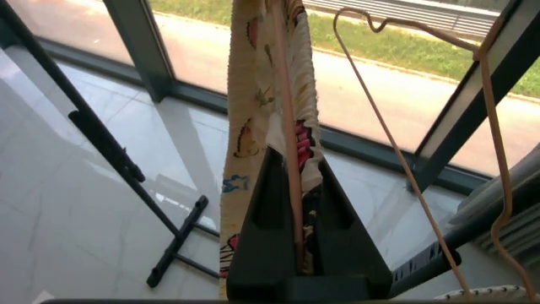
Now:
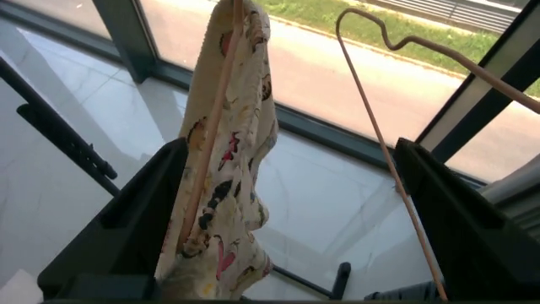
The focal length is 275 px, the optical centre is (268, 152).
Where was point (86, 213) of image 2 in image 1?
[110, 226]
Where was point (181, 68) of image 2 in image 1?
[195, 87]
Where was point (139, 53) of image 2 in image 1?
[158, 75]
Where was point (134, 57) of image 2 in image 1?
[153, 78]
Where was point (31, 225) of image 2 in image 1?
[60, 239]
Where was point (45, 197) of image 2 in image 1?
[73, 212]
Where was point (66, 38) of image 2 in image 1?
[90, 66]
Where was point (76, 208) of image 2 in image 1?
[101, 221]
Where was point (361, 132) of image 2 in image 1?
[371, 136]
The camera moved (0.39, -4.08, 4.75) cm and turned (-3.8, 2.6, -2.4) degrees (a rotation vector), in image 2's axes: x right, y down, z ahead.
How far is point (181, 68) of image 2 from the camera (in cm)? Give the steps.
Same point in image 1: (195, 87)
Lens distortion: small
Corrected for the turn = (195, 87) rotated by (3.8, -2.6, 2.4) degrees = (183, 63)
Disparity in y = 63 − 68 = -5 px, too small to triangulate
Depth by eye ≈ 138.6 cm
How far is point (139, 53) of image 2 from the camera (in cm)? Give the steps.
Same point in image 1: (158, 75)
Lens distortion: small
Corrected for the turn = (158, 75) rotated by (3.8, -2.6, 2.4) degrees = (145, 48)
Disparity in x = 145 − 139 = 6 px, too small to triangulate
Depth by eye ≈ 129.5 cm
